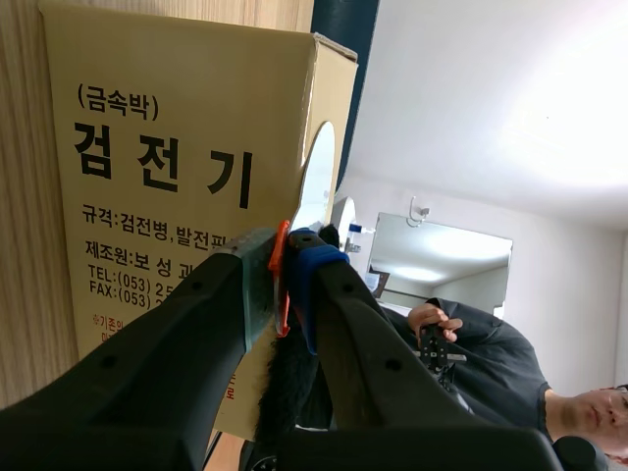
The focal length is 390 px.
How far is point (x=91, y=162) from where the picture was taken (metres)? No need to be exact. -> Approx. 0.15 metres.
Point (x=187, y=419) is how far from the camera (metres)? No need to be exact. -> Approx. 0.07 metres.
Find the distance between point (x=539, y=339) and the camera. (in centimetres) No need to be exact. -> Approx. 232 centimetres.
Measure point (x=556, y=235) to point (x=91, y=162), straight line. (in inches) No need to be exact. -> Approx. 110 inches.
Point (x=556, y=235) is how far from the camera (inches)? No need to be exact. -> Approx. 96 inches.
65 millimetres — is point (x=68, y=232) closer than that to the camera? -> No.
